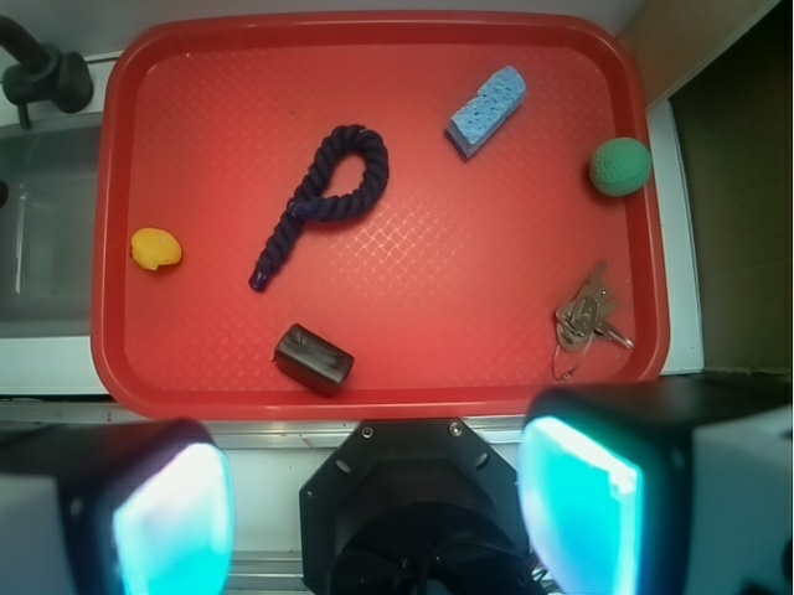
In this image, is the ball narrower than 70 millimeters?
yes
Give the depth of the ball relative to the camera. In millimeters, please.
274 millimeters
